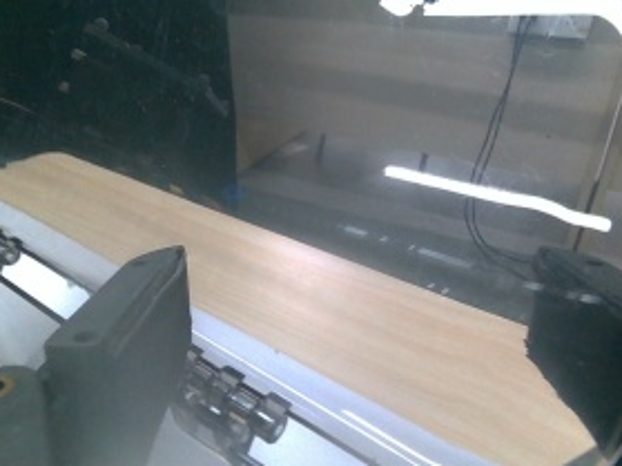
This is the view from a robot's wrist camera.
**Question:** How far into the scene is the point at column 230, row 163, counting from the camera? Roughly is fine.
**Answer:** approximately 0.13 metres

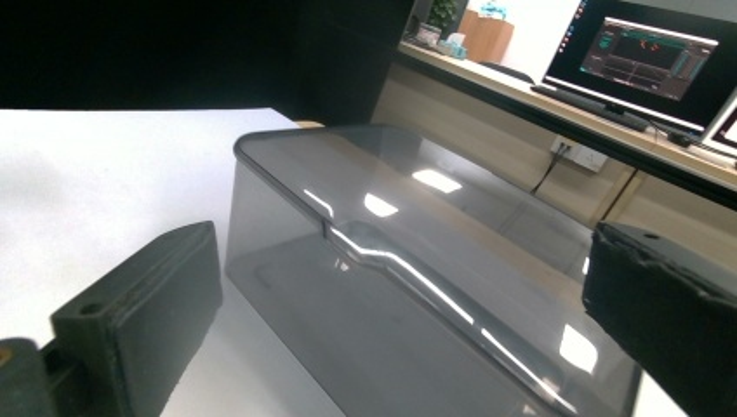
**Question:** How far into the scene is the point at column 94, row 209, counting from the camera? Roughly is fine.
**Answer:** approximately 0.29 metres

